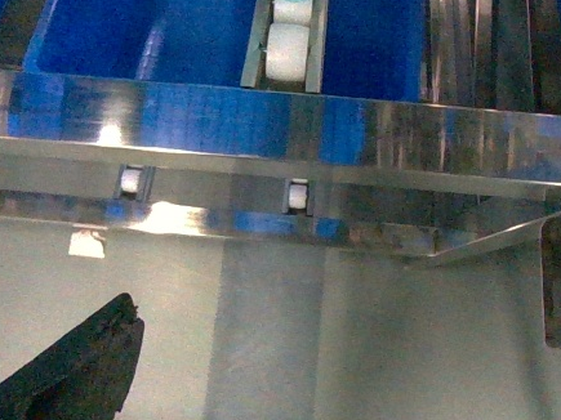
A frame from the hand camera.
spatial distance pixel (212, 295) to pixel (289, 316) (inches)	5.5
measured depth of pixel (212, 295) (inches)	36.3
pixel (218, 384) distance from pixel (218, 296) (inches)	5.8
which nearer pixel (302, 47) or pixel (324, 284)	pixel (302, 47)
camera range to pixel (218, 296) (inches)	36.4
